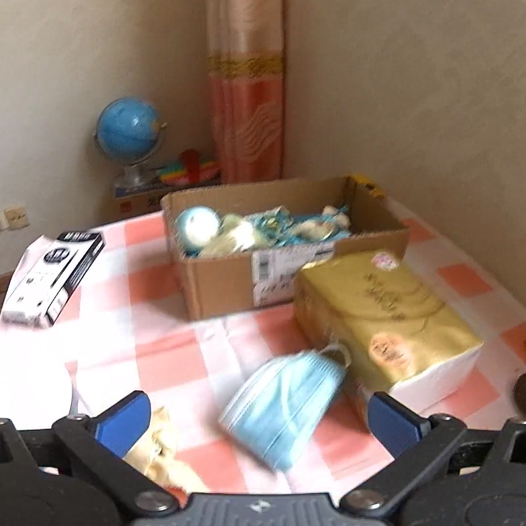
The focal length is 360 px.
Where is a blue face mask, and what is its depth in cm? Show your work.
Pixel: (272, 416)
Endpoints: (259, 368), (321, 418)
Size in pixels = √((321 - 259)² + (418 - 368)²) = 80 px
Real size ≈ 5.4 cm
Distance from the camera = focal length · real size / size in pixels = 360 · 5.4 / 80 = 24.3 cm
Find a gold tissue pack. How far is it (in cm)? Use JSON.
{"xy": [411, 346], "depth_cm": 21.9}
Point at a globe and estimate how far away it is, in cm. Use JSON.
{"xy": [128, 129], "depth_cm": 87.6}
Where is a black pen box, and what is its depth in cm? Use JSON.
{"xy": [45, 288], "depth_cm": 33.4}
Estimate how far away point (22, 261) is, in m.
0.415
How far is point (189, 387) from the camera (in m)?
0.271
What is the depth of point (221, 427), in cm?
24.5
